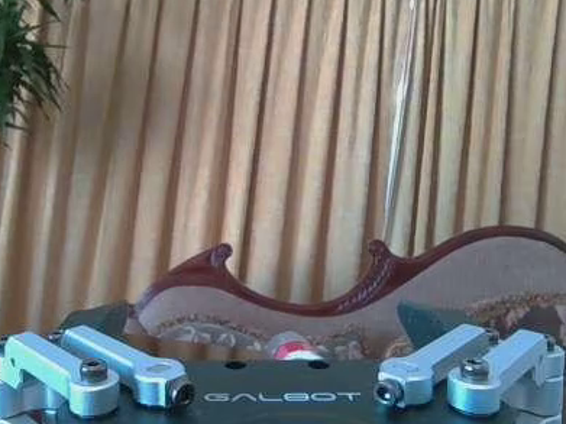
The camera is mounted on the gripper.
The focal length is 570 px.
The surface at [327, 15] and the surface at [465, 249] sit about four feet from each other.
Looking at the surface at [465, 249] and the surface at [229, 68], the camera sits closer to the surface at [465, 249].
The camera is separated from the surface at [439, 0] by nine feet.
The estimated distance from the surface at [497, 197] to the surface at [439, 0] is three feet.
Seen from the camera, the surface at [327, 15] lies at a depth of nine feet.
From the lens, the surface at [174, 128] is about nine feet away.
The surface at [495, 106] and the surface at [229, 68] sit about four feet from each other.
